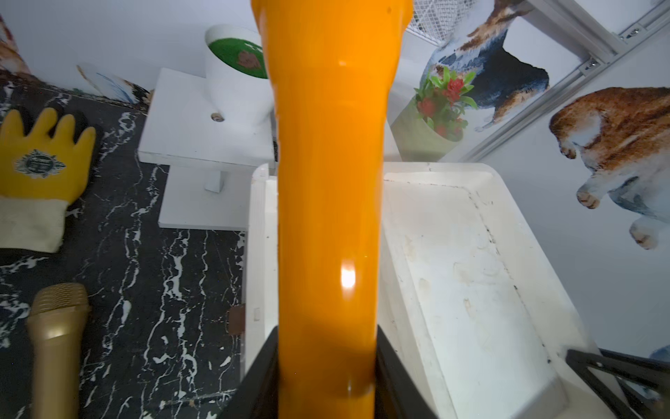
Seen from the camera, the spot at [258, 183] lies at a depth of 23 centimeters.
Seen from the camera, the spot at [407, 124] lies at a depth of 37 centimeters.
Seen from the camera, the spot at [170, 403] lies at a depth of 29 centimeters.
